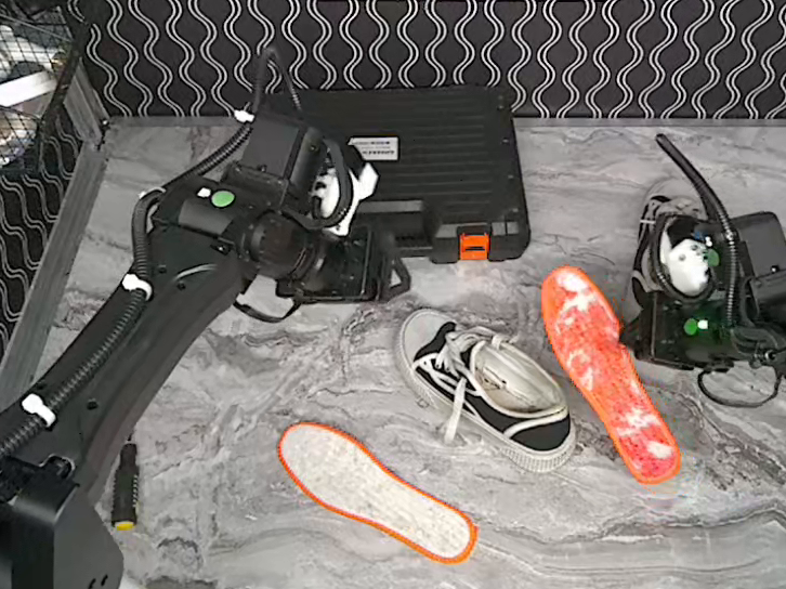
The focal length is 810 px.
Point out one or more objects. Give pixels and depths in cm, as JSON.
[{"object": "white insole orange edge", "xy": [335, 467], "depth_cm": 89.1}, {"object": "white items in black basket", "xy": [10, 81], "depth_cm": 76.3}, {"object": "yellow black screwdriver", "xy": [126, 465], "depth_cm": 88.4}]
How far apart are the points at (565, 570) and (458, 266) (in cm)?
39.0
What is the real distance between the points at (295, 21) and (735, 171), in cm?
66.9
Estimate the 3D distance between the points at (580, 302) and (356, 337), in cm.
29.2
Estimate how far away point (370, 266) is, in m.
0.704
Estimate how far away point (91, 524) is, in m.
0.442
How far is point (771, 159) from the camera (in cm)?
119.0
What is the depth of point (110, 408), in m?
0.467
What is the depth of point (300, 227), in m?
0.675
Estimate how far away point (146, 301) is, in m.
0.507
